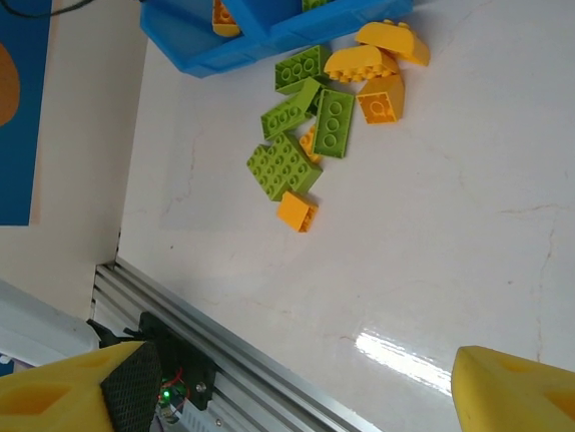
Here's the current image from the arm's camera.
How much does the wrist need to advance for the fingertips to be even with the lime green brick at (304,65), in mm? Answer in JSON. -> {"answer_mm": 378}
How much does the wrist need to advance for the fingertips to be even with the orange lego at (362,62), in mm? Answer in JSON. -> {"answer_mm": 308}
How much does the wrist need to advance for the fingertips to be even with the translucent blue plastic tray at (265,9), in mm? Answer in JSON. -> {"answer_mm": 375}
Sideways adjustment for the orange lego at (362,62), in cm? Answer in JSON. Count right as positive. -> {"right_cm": 5.2}
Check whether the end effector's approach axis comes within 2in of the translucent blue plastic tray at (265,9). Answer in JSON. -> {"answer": false}
